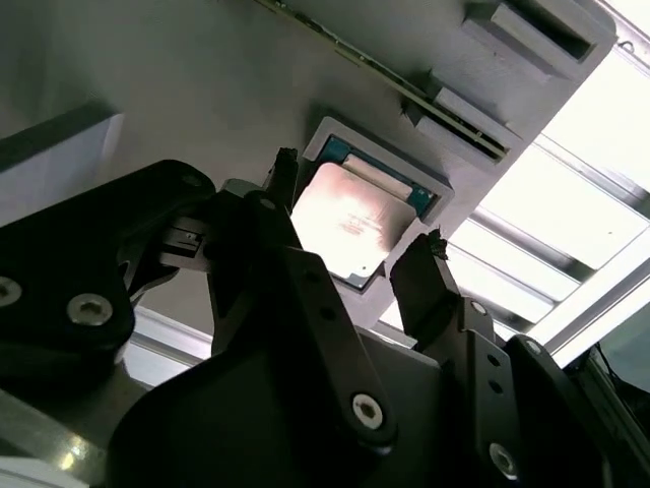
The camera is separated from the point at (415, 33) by 13.6 cm.
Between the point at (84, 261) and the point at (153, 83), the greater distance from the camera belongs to the point at (153, 83).
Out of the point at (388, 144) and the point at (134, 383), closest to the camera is the point at (134, 383).
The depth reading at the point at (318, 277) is 8.7 cm.
